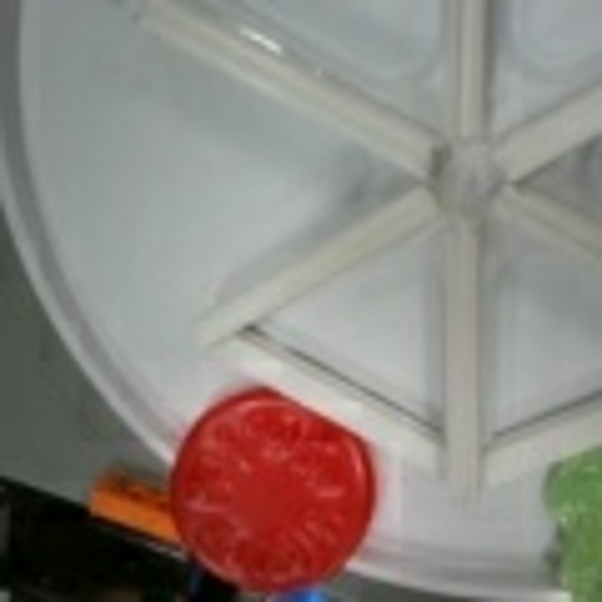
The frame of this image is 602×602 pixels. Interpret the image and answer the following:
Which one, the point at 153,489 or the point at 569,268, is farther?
the point at 153,489

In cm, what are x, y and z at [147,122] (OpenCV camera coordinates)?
(-5.0, -5.7, 21.4)

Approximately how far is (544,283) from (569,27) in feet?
0.208

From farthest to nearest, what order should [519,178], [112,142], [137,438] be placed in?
[137,438] → [112,142] → [519,178]

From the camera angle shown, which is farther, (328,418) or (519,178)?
(328,418)

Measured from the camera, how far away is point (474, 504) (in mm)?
237

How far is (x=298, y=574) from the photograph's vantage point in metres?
0.243

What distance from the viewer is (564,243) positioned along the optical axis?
0.589 feet

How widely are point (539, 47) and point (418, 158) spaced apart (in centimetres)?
3.6

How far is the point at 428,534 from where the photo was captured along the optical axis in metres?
0.246

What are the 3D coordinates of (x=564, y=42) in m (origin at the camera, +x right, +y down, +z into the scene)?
(0.054, -0.064, 0.174)

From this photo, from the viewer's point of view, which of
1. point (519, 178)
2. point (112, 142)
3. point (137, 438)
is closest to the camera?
point (519, 178)

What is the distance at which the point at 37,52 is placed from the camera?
0.701 ft

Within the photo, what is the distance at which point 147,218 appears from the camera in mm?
226

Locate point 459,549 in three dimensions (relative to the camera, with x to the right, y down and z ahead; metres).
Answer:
(0.043, 0.072, 0.245)

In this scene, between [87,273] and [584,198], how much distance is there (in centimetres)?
14.7

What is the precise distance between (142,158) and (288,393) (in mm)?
81

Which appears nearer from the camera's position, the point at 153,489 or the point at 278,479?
the point at 278,479

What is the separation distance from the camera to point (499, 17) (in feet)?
0.586

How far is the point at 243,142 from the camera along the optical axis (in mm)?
209

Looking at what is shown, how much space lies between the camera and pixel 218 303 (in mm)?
230

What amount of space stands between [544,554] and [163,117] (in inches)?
6.79

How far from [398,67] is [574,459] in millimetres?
119
